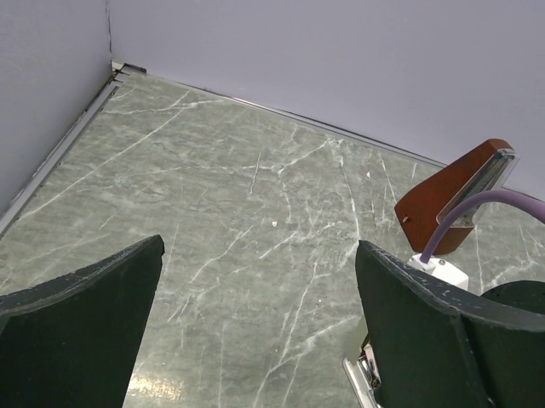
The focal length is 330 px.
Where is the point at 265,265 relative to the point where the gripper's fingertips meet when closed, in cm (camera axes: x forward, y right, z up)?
(32.3, -0.3, -6.7)

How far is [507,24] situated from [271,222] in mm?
518

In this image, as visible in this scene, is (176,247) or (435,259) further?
(176,247)

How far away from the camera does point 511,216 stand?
0.722m

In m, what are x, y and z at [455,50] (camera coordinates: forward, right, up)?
(0.597, 0.333, 0.282)

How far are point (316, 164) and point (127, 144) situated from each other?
0.335m

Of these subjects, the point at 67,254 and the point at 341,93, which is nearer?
the point at 67,254

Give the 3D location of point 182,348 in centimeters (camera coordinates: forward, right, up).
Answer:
(37.7, -10.1, -16.2)

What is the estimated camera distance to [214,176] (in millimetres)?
547

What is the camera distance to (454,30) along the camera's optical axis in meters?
0.571

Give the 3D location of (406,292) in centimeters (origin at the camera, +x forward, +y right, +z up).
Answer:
(9.2, 3.8, -2.4)

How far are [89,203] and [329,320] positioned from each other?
0.364 metres

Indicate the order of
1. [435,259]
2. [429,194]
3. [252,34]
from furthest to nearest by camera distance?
[252,34], [429,194], [435,259]

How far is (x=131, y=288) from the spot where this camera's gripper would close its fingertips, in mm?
55

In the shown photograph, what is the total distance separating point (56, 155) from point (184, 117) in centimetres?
21.8

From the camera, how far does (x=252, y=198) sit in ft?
1.773

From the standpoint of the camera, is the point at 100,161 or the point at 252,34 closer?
the point at 100,161

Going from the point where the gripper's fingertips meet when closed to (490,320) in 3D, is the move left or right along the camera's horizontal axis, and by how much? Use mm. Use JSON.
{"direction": "right", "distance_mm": 47}

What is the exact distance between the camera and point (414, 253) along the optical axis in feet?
1.871

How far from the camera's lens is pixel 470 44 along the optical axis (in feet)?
1.924

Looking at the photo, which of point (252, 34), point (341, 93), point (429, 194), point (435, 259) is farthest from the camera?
point (341, 93)

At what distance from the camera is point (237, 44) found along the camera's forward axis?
24.67 inches

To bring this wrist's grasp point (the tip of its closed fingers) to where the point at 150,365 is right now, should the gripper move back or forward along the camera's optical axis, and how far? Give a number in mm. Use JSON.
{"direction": "forward", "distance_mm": 208}

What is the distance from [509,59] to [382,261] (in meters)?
0.686

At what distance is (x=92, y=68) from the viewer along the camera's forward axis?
1.925 ft

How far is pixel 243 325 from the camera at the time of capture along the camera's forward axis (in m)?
0.412

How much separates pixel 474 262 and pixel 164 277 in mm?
536
